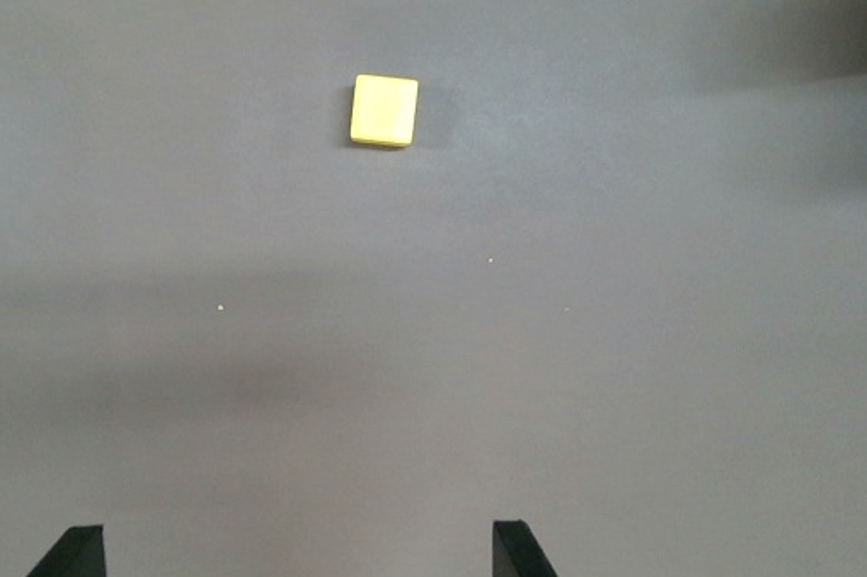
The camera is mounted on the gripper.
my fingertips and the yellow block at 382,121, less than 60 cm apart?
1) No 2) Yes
2)
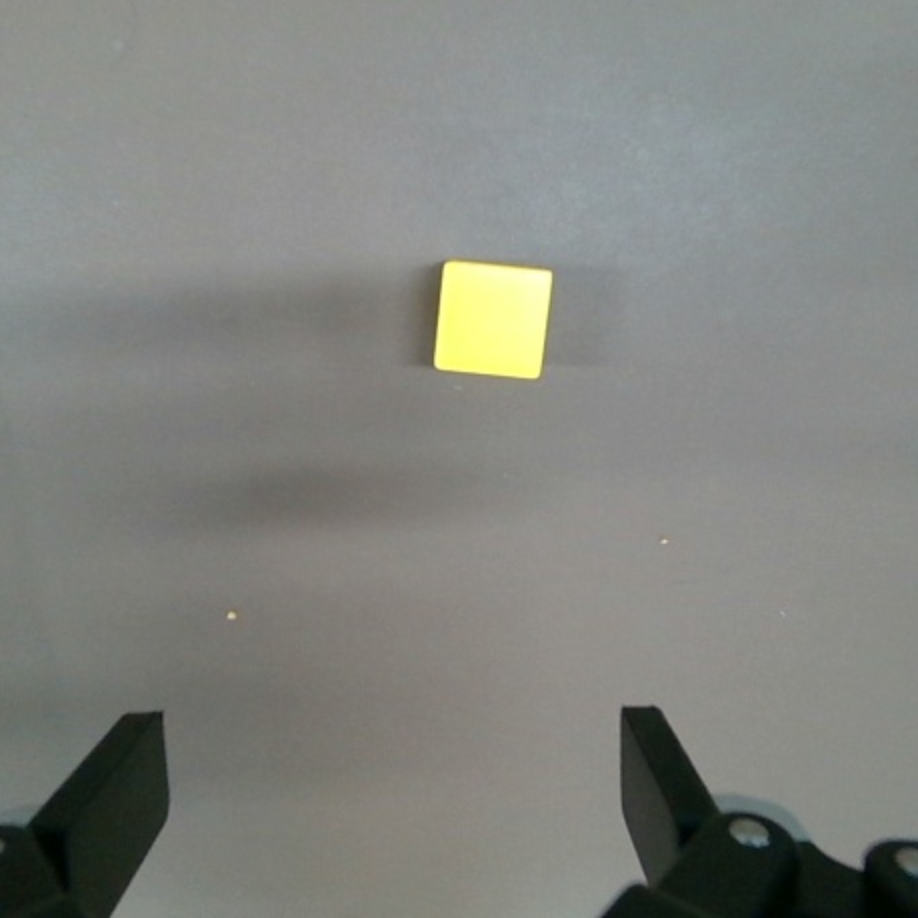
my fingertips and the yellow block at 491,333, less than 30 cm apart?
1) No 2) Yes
2)
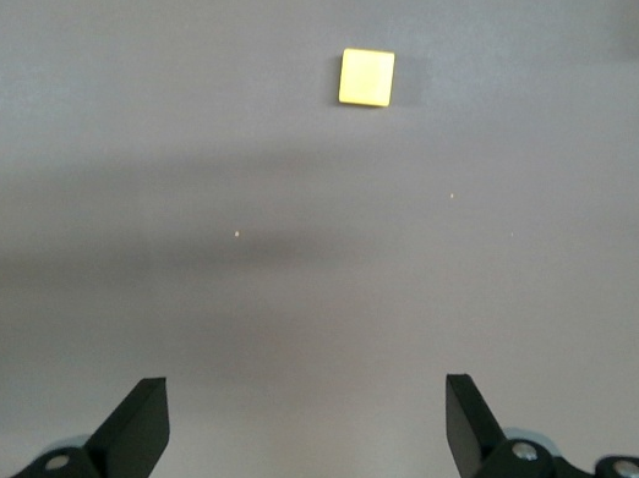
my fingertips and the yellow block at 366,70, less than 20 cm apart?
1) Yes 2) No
2)
